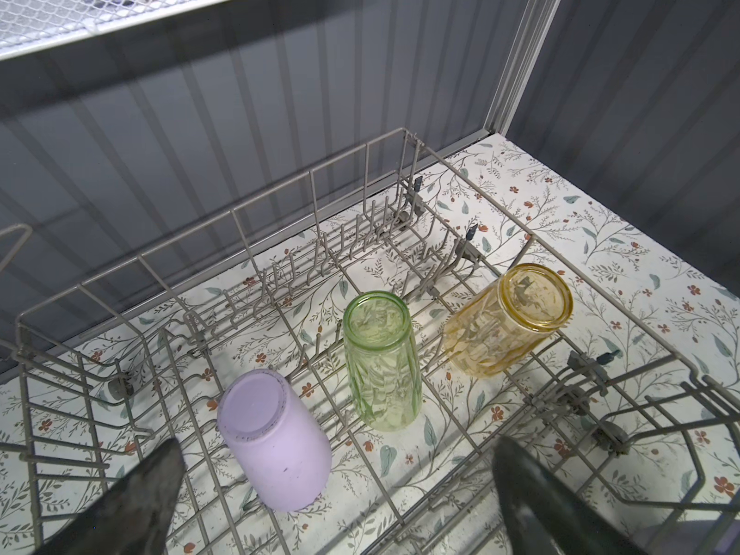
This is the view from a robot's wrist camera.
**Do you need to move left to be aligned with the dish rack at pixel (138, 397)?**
Yes

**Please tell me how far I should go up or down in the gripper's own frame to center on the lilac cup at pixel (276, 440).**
Down: 12.3cm

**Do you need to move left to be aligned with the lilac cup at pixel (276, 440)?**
Yes

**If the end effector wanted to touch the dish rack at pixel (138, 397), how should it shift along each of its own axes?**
Left: 26.9cm, then down: 23.9cm, then forward: 24.4cm

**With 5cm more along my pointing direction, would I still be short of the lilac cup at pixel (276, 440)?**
Yes

